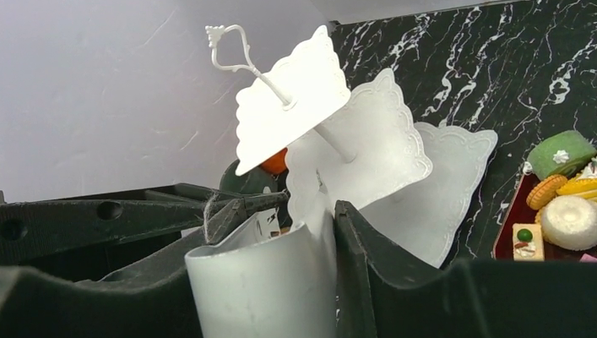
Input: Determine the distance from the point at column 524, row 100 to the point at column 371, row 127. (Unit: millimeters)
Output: I'd say 230 millimeters.
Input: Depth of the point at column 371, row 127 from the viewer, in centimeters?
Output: Estimated at 47.8 centimeters.
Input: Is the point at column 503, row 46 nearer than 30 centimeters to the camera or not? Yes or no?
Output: no
